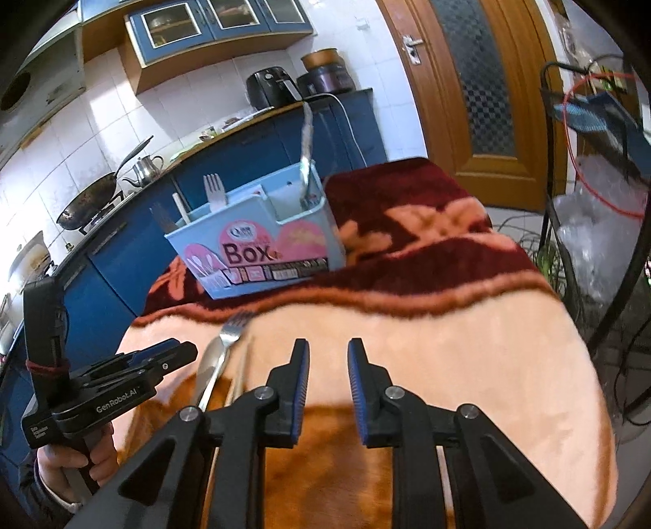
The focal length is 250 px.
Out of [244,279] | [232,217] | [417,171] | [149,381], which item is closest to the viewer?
[149,381]

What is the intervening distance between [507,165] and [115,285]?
1793mm

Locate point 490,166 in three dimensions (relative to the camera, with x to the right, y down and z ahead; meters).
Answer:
(0.886, -0.629, 1.029)

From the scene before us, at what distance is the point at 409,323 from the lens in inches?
7.16

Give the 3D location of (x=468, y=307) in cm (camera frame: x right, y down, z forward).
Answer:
(11.1, 1.9, 17.1)

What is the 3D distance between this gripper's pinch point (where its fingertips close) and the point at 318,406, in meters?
0.056

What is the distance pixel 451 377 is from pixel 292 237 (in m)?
0.186

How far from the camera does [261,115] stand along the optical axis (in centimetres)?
79.5

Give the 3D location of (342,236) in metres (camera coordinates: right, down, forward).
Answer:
(0.021, -0.057, 0.309)

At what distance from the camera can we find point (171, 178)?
2.132 feet

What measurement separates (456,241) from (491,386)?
153 millimetres

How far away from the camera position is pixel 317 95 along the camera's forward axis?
3.471ft

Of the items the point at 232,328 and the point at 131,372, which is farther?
the point at 232,328

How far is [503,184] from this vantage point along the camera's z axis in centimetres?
103.7

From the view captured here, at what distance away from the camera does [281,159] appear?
0.942 meters

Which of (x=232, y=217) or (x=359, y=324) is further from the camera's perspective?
(x=232, y=217)

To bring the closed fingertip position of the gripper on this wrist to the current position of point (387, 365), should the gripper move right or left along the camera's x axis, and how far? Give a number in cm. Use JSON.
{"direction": "right", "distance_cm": 4.1}

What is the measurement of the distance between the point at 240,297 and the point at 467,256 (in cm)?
25.5

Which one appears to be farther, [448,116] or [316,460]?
[448,116]

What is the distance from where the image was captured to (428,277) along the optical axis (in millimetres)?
208

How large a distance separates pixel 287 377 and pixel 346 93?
146.0 cm

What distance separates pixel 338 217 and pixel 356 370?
0.285 metres

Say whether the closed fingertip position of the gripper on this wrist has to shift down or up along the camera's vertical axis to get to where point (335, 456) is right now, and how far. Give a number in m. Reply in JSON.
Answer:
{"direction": "down", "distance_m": 0.070}

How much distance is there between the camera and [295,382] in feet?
0.278

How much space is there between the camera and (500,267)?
18.5 centimetres

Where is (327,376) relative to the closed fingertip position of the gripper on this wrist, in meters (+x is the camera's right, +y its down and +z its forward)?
(0.000, 0.032, 0.044)

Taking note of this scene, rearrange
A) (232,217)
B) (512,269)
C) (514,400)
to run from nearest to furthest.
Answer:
(514,400)
(512,269)
(232,217)
